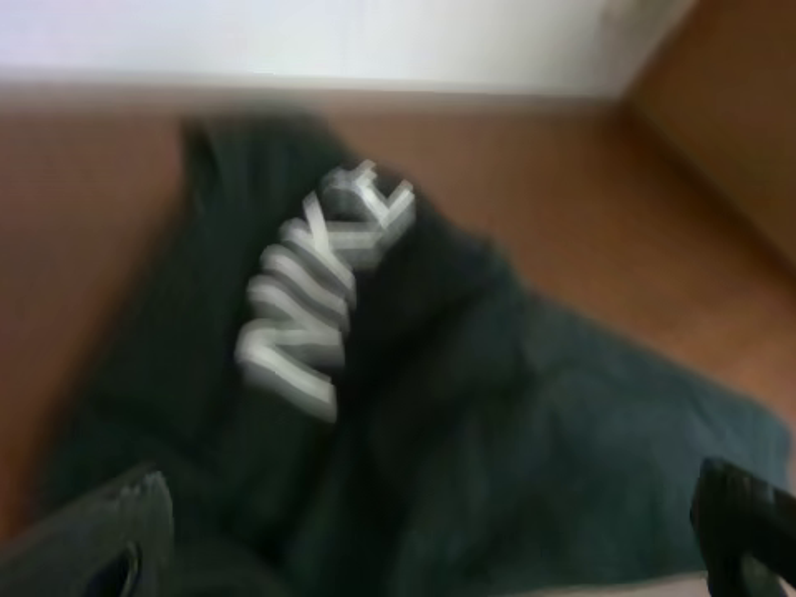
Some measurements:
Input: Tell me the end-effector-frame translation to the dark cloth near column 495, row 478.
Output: right 0.041 metres, then down 0.201 metres, then forward 0.208 metres
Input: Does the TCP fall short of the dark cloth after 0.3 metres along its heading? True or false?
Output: false
